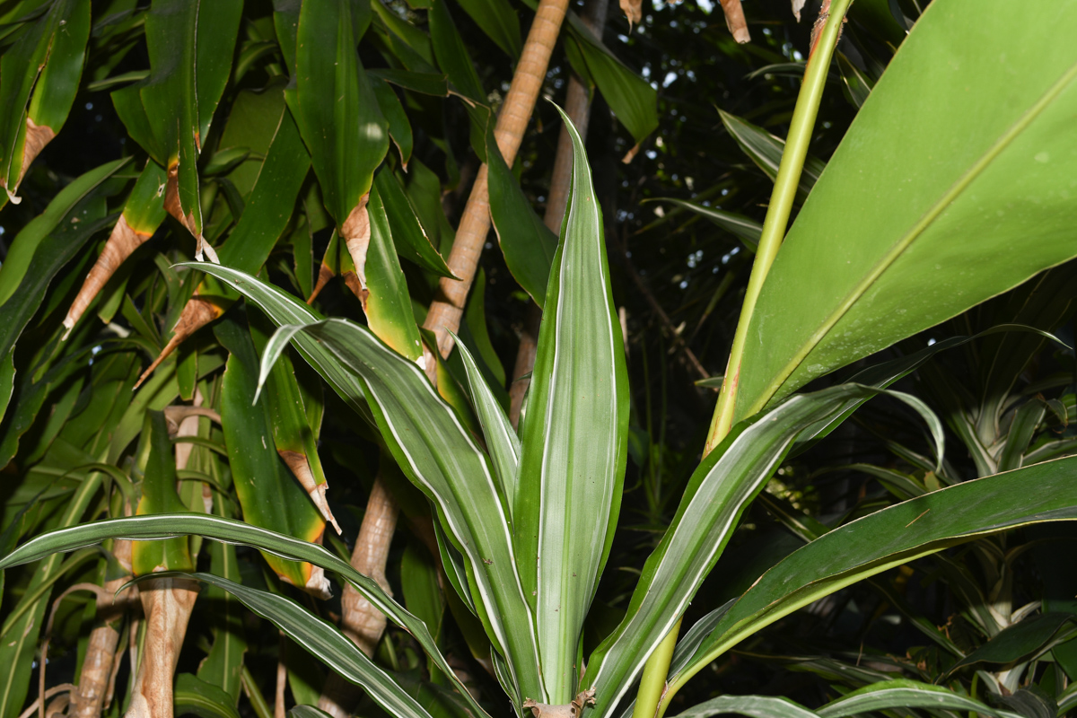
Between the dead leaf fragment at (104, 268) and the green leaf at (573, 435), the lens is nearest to the green leaf.
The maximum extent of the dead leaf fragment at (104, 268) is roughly 3.6 inches.
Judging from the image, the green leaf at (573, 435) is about 11.9 inches long.
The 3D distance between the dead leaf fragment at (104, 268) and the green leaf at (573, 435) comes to 14.9 inches.
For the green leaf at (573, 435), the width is 2.0 inches.
